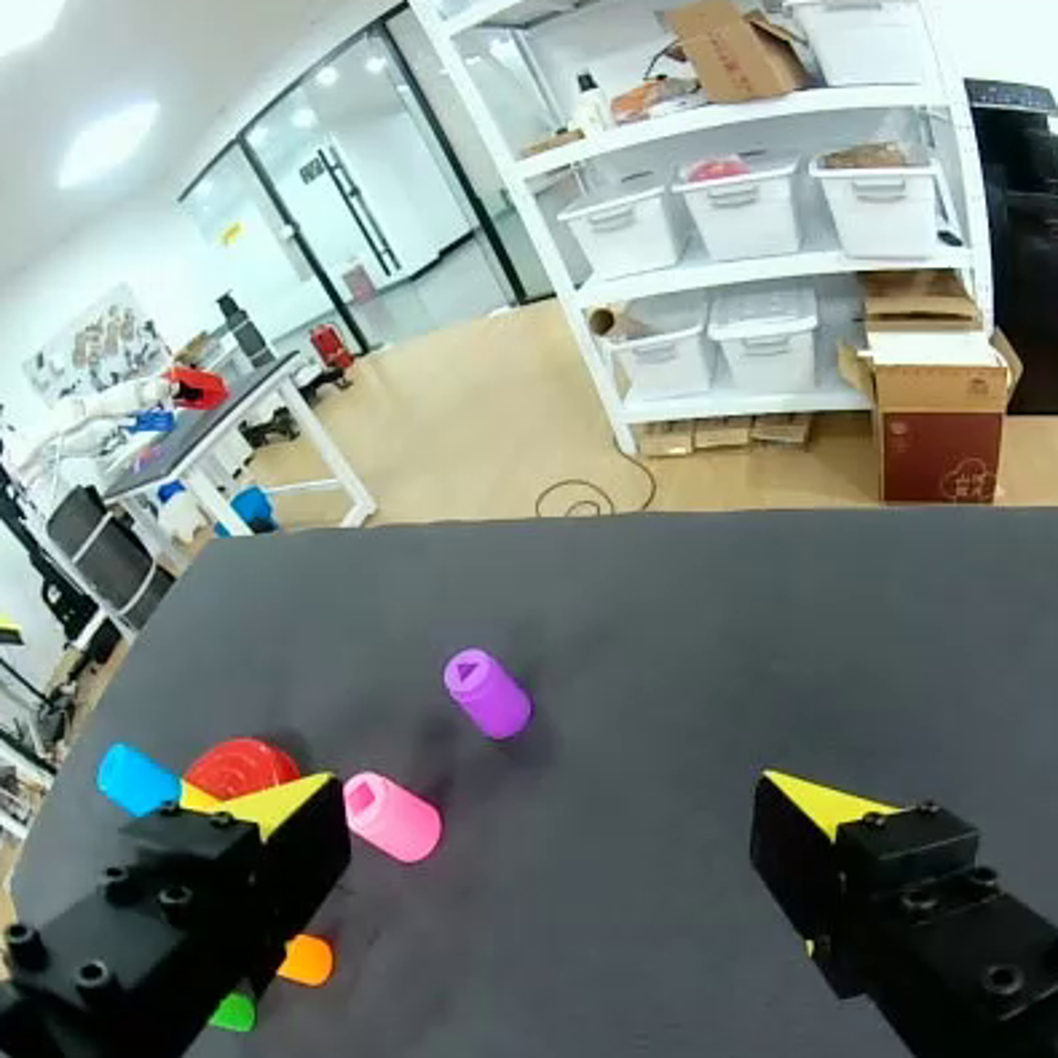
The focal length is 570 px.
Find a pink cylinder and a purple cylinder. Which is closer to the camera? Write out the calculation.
Pink cylinder: at (395, 818), depth ≈ 28.3 cm
Purple cylinder: at (478, 681), depth ≈ 31.6 cm
Comparison: 28.3 < 31.6
Answer: pink cylinder
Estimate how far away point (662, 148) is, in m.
1.434
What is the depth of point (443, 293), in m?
3.751
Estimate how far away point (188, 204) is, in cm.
327.6
